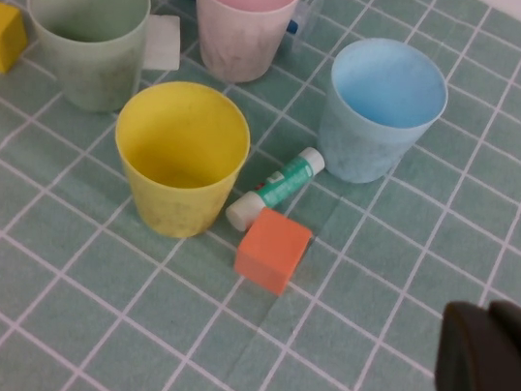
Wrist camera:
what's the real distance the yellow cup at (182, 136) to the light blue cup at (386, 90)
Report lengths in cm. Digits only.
15.7
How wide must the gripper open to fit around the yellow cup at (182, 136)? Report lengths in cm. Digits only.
7.6
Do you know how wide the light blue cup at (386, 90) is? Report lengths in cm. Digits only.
9.9
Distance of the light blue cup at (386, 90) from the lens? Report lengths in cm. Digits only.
43.5
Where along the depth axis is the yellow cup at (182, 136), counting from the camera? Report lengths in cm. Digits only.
39.7
